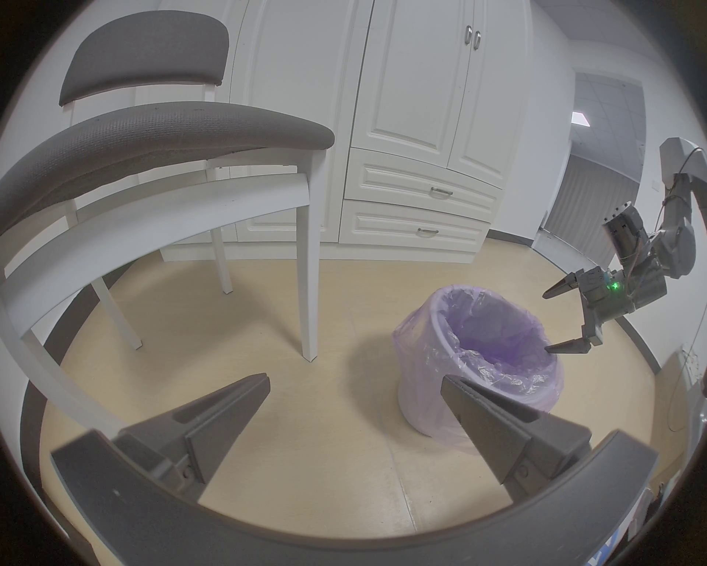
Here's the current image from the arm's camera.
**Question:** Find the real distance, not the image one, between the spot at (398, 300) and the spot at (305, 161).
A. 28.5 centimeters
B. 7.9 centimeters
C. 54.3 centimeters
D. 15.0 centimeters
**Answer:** C.

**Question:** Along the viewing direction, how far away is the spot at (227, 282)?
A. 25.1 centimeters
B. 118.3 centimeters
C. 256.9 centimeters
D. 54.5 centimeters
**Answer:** D.

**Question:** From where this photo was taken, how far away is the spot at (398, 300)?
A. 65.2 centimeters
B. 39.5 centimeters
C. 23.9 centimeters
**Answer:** A.

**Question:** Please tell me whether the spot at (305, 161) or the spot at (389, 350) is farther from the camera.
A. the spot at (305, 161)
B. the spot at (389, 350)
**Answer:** B.

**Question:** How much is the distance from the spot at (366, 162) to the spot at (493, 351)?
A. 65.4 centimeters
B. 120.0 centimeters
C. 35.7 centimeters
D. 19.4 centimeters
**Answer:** A.

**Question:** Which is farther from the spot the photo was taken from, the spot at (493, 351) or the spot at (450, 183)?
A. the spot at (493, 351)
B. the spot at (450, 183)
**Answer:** B.

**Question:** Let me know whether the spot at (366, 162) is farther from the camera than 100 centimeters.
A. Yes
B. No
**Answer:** B.

